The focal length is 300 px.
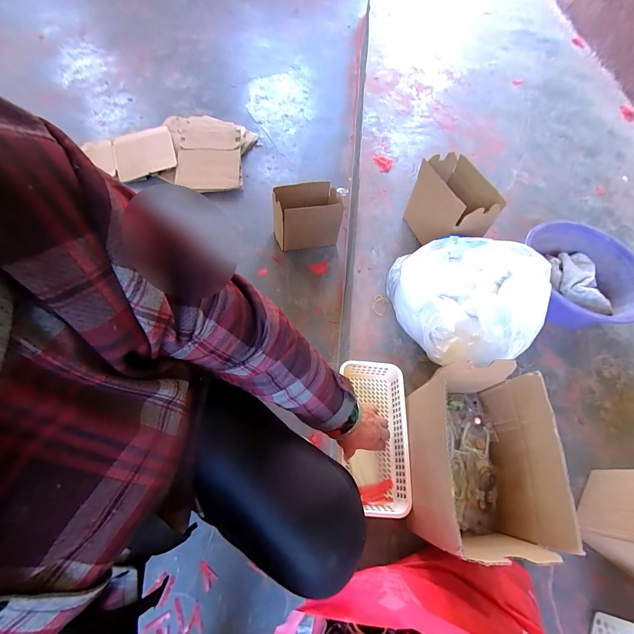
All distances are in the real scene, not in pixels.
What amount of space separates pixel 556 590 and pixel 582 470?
0.708 ft

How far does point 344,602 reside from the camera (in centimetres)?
32.8

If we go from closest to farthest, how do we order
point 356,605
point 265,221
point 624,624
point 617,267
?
point 356,605 < point 624,624 < point 617,267 < point 265,221

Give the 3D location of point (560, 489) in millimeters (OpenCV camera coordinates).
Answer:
(314, 223, 382)

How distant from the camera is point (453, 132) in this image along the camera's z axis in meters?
1.113

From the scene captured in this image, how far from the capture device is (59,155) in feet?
0.482

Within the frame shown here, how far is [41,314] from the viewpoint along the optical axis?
157 millimetres

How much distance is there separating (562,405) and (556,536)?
37.3 centimetres

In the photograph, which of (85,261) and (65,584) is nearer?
(85,261)

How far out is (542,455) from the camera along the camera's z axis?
413mm

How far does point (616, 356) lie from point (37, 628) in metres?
1.040

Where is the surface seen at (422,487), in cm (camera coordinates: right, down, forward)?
(16.8, 27.1, 46.9)

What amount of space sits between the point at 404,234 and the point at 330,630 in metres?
0.852

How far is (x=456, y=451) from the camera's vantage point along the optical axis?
495mm

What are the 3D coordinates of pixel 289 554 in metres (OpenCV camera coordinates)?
(-0.029, 0.252, 0.315)

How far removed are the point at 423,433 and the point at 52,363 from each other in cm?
47.6

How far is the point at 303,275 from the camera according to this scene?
3.298ft

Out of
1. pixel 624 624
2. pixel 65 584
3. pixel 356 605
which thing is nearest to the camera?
pixel 65 584

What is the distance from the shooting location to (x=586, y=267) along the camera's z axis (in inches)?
28.98

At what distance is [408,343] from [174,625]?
2.431 feet

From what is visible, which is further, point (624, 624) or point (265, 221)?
point (265, 221)

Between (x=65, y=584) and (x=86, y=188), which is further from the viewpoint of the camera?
(x=65, y=584)

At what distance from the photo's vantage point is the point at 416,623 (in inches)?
11.43
